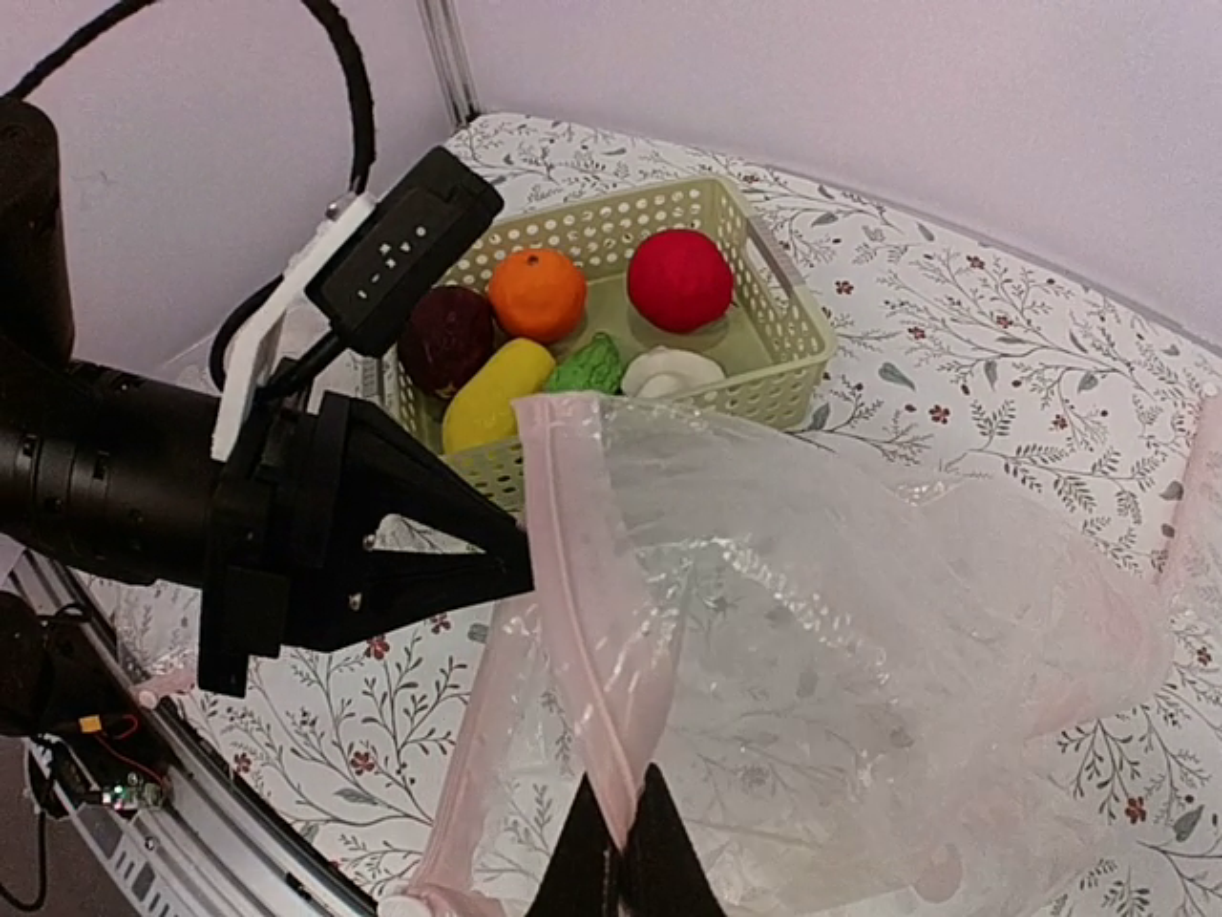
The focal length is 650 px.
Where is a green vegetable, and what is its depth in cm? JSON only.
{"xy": [596, 367], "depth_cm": 42.9}
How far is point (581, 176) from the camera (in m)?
0.64
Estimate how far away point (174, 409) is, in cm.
14.8
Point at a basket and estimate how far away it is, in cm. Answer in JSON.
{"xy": [774, 342], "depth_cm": 46.2}
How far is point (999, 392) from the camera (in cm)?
44.6
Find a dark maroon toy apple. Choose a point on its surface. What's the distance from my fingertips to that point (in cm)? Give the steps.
Where the fingertips would meet: pixel (621, 787), depth ≈ 9.3 cm
Dark maroon toy apple: pixel (447, 348), depth ≈ 44.2 cm
Forward = object depth - fingertip depth = 44.2 - 9.3 = 34.9 cm
Right of the fingertips ≈ -11.7 cm
Down from the fingertips ≈ -12.6 cm
Total distance = sqrt(forward^2 + right^2 + down^2) = sqrt(34.9^2 + (-11.7)^2 + (-12.6)^2) = 38.9 cm
